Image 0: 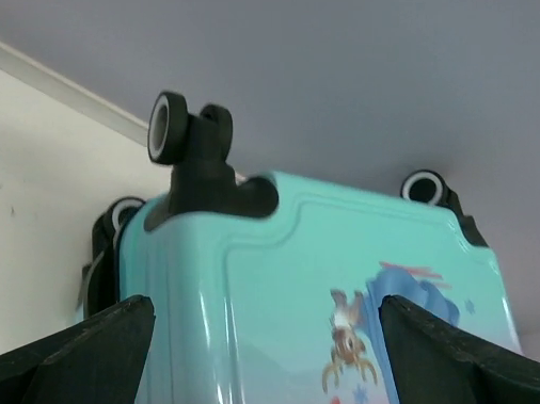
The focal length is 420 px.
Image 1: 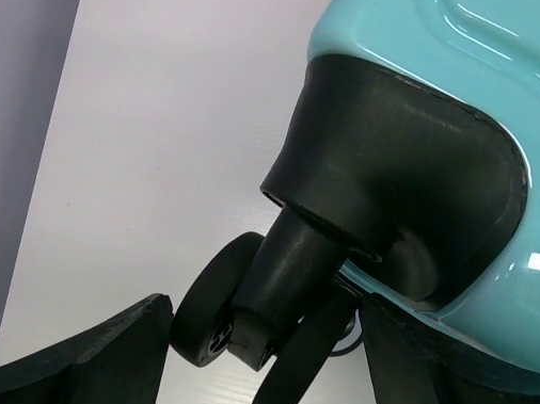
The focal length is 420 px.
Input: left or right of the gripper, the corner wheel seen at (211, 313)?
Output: left
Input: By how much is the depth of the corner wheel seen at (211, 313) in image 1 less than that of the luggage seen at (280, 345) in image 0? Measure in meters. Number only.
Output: 0.129
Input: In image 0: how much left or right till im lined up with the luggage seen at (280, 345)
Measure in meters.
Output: 0.004 right
